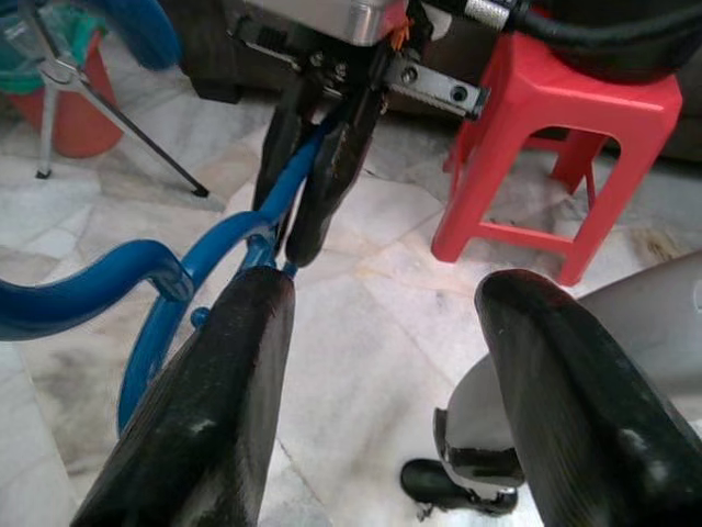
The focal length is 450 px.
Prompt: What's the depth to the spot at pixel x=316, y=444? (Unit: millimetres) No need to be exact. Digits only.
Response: 749

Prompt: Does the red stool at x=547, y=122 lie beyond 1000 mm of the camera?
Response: no

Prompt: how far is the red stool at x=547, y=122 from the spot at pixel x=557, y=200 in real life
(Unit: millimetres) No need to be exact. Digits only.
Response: 498

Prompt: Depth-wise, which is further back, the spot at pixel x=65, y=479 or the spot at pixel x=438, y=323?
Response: spot at pixel x=438, y=323

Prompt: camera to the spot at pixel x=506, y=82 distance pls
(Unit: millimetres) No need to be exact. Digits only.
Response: 688

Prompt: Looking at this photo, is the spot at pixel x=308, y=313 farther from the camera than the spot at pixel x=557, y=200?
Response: no

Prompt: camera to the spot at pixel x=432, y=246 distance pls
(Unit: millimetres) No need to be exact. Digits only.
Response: 1023

